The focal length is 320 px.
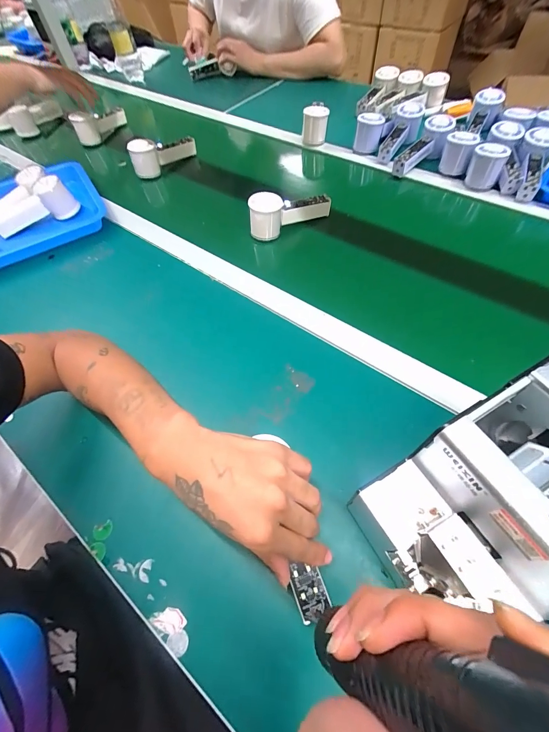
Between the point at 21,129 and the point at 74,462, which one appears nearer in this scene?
the point at 74,462

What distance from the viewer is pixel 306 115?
724 millimetres

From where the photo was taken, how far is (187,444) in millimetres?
246

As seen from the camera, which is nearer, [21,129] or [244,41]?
[21,129]

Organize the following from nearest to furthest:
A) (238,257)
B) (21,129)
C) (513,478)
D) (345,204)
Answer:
(513,478)
(238,257)
(345,204)
(21,129)

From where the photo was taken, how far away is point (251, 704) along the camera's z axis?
23.9 centimetres

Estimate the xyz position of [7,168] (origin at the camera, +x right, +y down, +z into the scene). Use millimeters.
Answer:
(-684, -506, 806)

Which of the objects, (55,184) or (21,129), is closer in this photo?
(55,184)

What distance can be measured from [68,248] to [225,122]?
62.7 centimetres

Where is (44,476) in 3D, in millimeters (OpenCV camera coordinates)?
(-257, 124, 352)

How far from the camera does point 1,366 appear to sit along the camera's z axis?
29.1 cm

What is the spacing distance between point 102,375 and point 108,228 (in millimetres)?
437

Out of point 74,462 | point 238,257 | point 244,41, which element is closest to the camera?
point 74,462

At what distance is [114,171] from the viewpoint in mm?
855

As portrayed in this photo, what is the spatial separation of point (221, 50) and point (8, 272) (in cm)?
107.5

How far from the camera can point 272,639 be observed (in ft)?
0.86

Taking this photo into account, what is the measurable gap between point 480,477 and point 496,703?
0.13 meters

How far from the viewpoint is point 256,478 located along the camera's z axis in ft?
0.77

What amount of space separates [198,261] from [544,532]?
22.07 inches

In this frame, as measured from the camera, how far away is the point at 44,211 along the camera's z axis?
2.019 ft

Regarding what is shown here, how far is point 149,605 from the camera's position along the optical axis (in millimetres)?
283

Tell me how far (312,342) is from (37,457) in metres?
0.36

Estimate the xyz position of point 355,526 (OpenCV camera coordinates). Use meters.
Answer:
(0.079, 0.155, 0.304)
